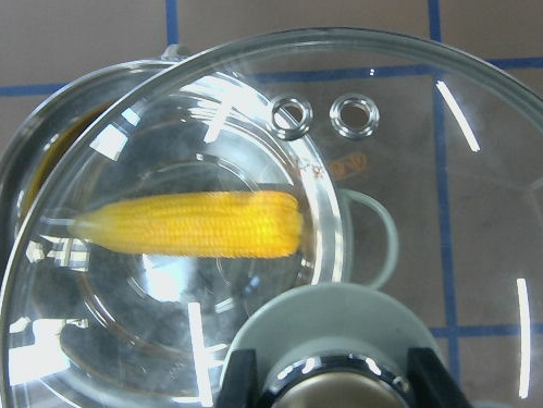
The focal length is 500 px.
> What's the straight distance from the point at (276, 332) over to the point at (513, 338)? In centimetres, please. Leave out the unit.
33.7
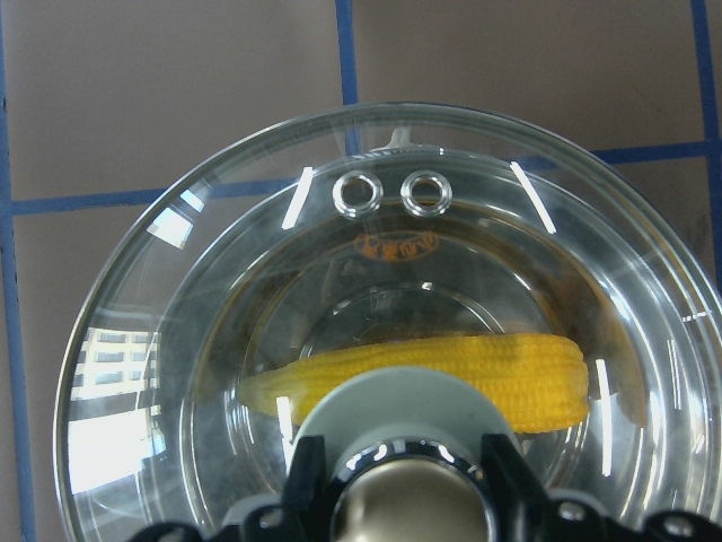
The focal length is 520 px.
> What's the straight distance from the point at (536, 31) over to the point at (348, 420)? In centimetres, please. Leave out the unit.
31.2
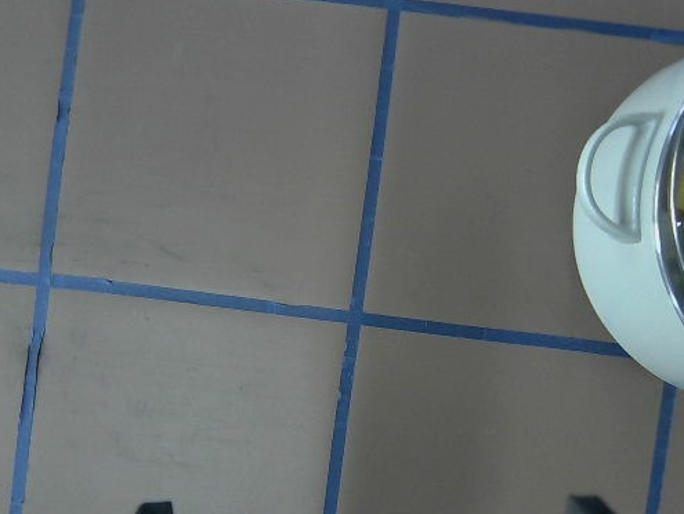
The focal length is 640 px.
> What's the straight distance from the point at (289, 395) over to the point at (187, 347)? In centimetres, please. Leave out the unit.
8.6
